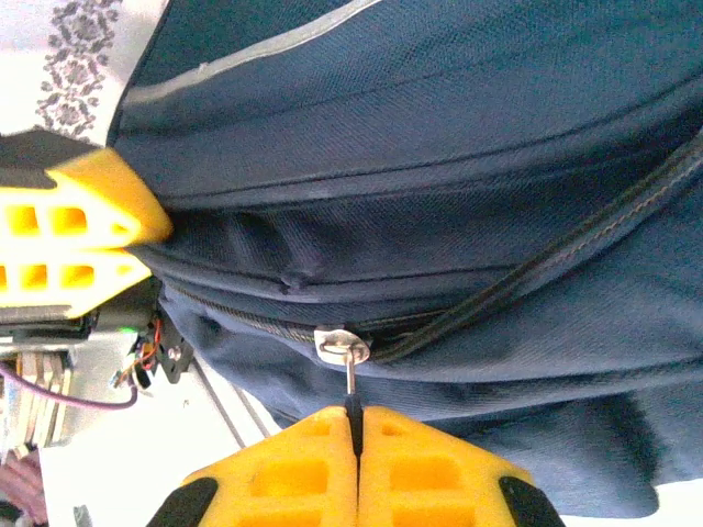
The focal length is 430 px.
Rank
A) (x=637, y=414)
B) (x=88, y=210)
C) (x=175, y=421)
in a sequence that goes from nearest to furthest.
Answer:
1. (x=637, y=414)
2. (x=88, y=210)
3. (x=175, y=421)

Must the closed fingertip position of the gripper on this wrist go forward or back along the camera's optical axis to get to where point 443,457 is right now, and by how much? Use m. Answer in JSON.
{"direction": "back", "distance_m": 0.023}

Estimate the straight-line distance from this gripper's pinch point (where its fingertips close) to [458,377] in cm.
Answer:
2.6

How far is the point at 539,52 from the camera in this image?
92 millimetres

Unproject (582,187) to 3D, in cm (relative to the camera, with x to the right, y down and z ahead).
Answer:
(4.9, -1.7, 9.1)

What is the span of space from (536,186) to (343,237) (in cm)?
4.5

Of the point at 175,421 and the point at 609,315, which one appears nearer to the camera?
the point at 609,315

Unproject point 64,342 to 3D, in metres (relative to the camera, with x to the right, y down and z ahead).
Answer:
(-0.258, 0.066, 0.384)

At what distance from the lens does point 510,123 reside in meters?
0.091

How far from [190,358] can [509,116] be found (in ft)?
1.265

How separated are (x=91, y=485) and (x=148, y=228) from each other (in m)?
0.622

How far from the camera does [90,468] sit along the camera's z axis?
0.604m

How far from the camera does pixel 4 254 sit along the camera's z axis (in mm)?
132

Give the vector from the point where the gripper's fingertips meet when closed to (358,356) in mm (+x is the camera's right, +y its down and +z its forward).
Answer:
(1, -15, 6)

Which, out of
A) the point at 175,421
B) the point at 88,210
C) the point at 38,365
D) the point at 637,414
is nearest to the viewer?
the point at 637,414

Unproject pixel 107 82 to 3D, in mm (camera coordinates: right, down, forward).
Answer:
(-352, -266, 615)

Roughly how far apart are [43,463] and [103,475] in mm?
389

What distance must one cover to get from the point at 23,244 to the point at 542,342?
5.87 inches

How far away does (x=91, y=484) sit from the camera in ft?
1.946

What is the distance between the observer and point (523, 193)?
3.64 inches

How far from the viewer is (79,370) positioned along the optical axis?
2.281ft

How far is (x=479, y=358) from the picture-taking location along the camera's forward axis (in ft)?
0.307

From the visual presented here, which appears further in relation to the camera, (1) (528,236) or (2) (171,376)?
(2) (171,376)

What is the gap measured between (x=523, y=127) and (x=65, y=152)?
137 millimetres

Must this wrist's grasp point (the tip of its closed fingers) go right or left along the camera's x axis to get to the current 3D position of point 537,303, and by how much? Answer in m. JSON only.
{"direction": "right", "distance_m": 0.039}

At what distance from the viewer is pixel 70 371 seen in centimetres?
71.6

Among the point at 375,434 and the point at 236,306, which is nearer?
the point at 375,434
